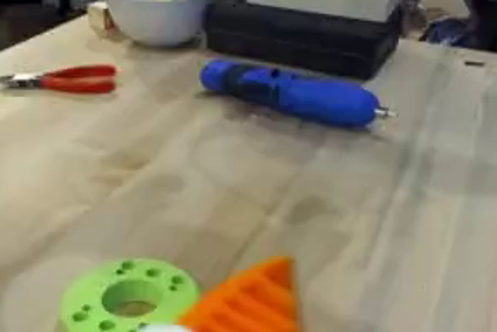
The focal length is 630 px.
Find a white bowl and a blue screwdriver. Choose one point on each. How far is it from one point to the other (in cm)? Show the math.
White bowl: pixel (159, 23), depth ≈ 81.0 cm
Blue screwdriver: pixel (335, 102), depth ≈ 64.4 cm
Difference across the image ≈ 25.0 cm
Depth difference = 81.0 − 64.4 = 16.6 cm
Distance = √(difference across the image² + depth difference²) = √(25.0² + 16.6²) = 30.0 cm
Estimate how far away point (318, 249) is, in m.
0.488
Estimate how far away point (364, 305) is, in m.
0.437
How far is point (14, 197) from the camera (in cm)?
53.1
